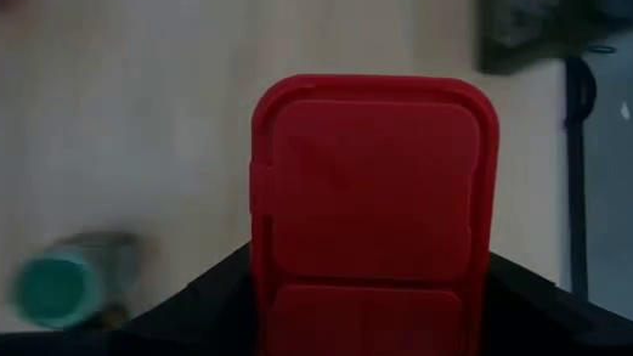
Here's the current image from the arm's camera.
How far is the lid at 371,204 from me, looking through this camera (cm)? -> 7.3
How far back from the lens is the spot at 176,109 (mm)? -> 337
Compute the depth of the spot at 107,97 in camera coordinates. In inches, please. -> 12.8
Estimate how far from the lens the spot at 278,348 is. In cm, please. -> 7.7
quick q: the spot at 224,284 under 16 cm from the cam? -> yes
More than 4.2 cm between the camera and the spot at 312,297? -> yes
